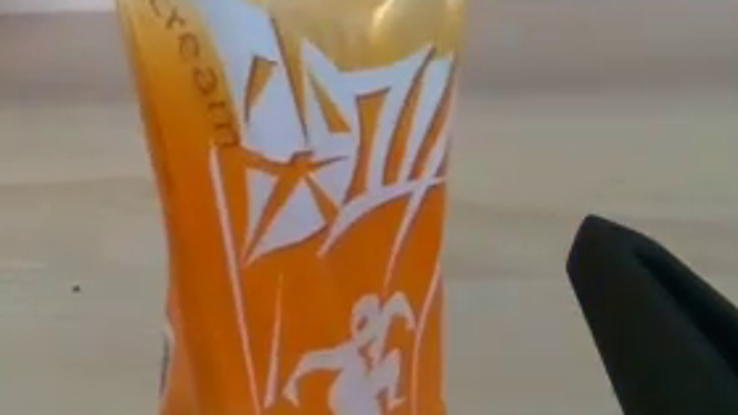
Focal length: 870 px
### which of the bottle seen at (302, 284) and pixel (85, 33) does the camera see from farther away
Pixel (85, 33) is deeper.

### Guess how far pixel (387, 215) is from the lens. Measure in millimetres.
The depth is 147mm.

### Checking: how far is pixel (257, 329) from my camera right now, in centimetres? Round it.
Pixel (257, 329) sits about 16cm away.

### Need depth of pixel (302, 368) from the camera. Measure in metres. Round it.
0.16m from the camera.

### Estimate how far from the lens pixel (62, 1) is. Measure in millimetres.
Close to 527mm.

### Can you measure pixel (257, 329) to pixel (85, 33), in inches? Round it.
It comes to 16in.

